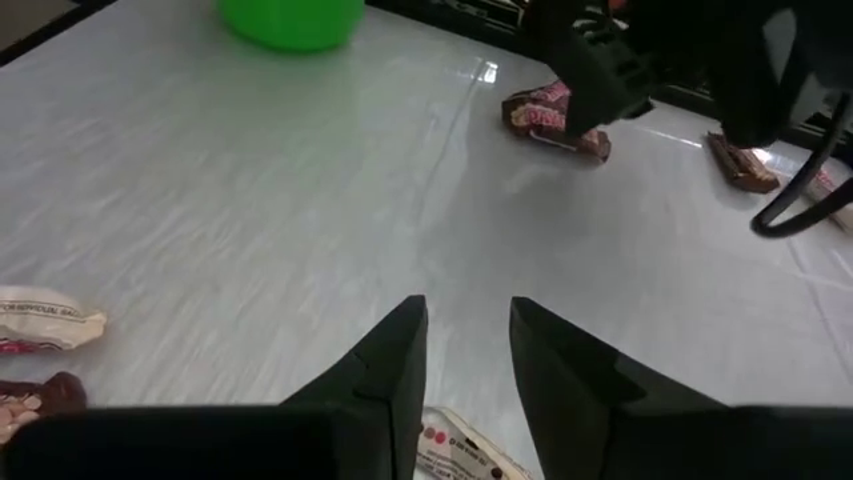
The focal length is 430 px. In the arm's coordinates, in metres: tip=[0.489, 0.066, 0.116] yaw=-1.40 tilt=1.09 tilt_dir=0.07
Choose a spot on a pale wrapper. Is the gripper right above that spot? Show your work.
Pale wrapper: at (460, 454)
Spot straight below the gripper: (401, 448)
Gap right in the picture ≈ 0.023 m
Gap up in the picture ≈ -0.005 m
Picture right, in the arm's axes = (cos(yaw), sin(yaw)) = (cos(-1.40), sin(-1.40)) = (0.170, -0.985)
Picture up, in the arm's axes = (-sin(yaw), cos(yaw)) = (0.985, 0.170)
Move = gap right × picture right + gap up × picture up = 0.023 × (0.170, -0.985) + (-0.005) × (0.985, 0.170) = (-0.001, -0.024) m
New position = tip + move = (0.489, 0.066) + (-0.001, -0.024) = (0.488, 0.042) m
Length of the move = √((-0.001)² + (-0.024)²) = 0.024 m
Lined up (within 0.02 m)? 0.024 ≥ 0.02, so no
